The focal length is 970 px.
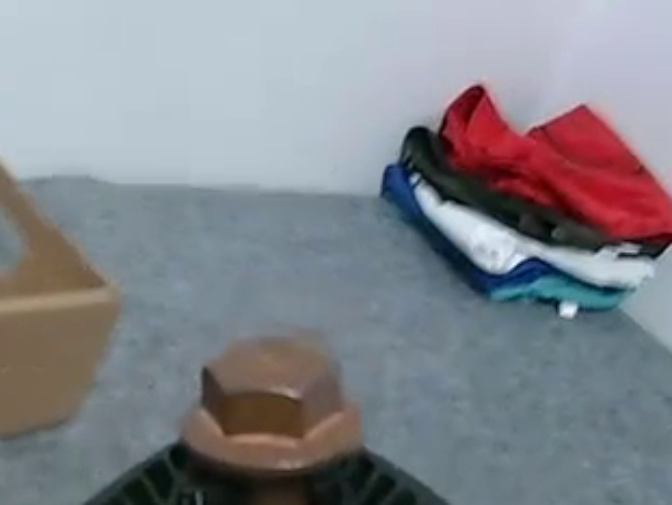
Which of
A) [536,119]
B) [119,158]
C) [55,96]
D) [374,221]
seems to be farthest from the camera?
[536,119]

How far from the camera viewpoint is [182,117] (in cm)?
62.1

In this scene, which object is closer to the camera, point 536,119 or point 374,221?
point 374,221

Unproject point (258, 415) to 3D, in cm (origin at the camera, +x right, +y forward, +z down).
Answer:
(-1.0, 11.8, 2.0)

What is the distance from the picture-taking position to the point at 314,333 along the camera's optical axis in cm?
54.9

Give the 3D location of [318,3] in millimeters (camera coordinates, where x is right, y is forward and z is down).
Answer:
(-11, 631, -159)

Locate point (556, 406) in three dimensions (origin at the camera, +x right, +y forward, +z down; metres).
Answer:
(0.134, 0.592, 0.094)

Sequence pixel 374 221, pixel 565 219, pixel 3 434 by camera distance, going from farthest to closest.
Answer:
pixel 374 221 → pixel 565 219 → pixel 3 434

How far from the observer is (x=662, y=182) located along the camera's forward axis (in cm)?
74.1

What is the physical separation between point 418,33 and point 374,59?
38mm

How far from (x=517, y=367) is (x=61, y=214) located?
293 millimetres

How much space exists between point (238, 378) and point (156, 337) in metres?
0.374

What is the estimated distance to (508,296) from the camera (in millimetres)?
689

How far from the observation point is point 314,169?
28.14 inches

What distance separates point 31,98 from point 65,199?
6.0 centimetres

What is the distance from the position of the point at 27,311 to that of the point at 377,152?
43.5cm

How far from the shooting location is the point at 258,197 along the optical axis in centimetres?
67.9

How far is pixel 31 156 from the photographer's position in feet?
1.882

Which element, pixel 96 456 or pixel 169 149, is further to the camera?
pixel 169 149

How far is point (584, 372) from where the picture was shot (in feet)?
2.132

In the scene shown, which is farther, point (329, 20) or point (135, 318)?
point (329, 20)

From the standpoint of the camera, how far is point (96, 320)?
370 mm

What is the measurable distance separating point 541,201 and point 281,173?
18.4 cm
